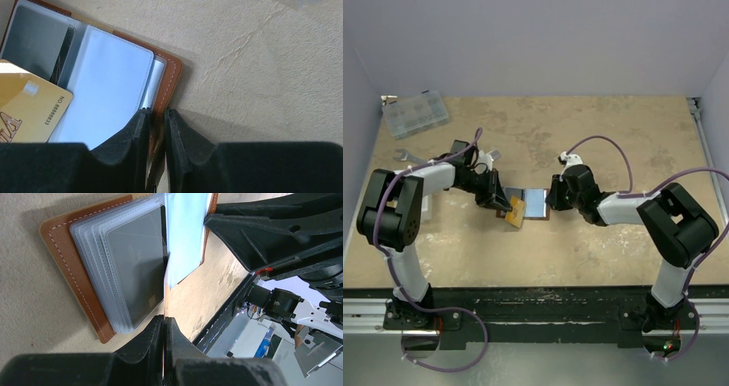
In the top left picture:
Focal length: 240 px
| the light blue card at (106, 87) lateral offset from jaws (cm; use signs: + is right) | -3.5 |
| remaining gripper advance to the gold card at (12, 115) (cm) | 0.6 |
| required lateral move for the gold card at (12, 115) | left |
| the light blue card at (106, 87) along-axis offset from the gripper tips (cm) | 1.8 |
